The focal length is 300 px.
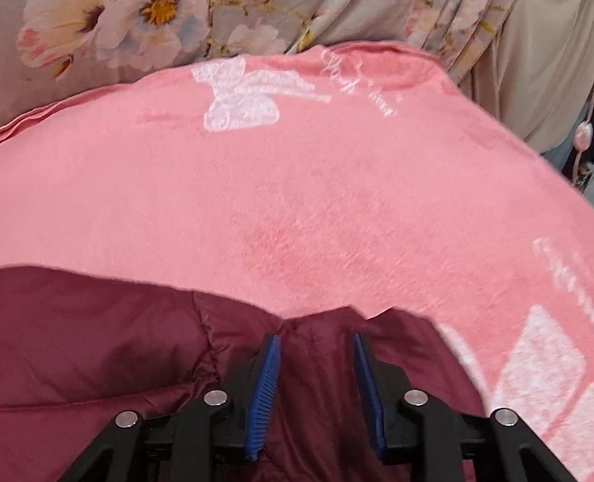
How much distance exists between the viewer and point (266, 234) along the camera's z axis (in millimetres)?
256

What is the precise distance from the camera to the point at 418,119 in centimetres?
45.8

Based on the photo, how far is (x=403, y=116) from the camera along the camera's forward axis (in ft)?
1.484

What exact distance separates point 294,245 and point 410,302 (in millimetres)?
103

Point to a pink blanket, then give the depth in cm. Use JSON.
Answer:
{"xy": [316, 197], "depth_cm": 29.2}

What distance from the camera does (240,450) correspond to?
6.1 cm

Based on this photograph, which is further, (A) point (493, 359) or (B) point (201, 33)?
(B) point (201, 33)

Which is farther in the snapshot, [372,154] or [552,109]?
[552,109]

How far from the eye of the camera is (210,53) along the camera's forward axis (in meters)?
0.527

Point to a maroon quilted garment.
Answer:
(118, 375)

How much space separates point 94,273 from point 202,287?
0.106 metres

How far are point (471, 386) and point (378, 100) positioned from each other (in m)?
0.474

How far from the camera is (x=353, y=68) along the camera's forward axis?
585mm

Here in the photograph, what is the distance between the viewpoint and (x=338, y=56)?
22.53 inches

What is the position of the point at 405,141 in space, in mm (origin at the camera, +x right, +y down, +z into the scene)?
(150, -142, 392)

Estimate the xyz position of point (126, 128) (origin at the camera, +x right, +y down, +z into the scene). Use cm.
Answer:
(-24.6, -16.4, 36.5)

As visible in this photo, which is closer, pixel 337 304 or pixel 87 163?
pixel 337 304

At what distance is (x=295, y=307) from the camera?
21.1 cm

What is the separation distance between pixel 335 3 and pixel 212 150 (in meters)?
0.464
